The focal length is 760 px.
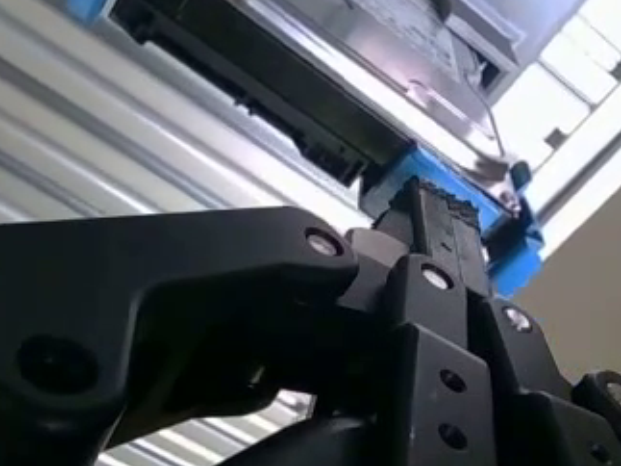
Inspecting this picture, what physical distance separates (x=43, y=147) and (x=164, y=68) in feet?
0.227

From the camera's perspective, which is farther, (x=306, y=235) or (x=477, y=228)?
(x=477, y=228)

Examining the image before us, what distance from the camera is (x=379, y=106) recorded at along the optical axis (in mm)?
167

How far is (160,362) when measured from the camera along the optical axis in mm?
92

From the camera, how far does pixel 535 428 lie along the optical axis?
0.089 meters

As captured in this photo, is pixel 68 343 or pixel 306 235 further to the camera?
pixel 306 235

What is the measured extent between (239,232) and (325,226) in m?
0.016

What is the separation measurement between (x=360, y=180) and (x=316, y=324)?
0.076m

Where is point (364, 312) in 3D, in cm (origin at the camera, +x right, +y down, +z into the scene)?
(0.8, 1.1, 10.3)

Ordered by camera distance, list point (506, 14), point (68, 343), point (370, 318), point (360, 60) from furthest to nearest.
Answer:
1. point (506, 14)
2. point (360, 60)
3. point (370, 318)
4. point (68, 343)

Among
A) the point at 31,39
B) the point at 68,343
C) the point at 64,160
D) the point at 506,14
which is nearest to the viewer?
the point at 68,343

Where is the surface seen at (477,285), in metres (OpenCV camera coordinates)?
(0.028, 0.009, 0.123)

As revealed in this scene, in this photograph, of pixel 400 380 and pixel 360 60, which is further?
pixel 360 60

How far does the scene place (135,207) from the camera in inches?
14.41

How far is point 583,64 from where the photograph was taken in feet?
1.013

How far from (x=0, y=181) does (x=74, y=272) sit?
30.7 centimetres

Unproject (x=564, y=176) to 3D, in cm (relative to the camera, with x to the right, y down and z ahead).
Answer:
(11.6, -2.6, 33.7)

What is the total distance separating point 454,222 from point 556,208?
21.9 centimetres

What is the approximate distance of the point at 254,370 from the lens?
0.106 meters

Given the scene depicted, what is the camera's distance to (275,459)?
0.076 meters

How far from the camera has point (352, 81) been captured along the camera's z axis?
166mm

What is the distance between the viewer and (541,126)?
0.325m
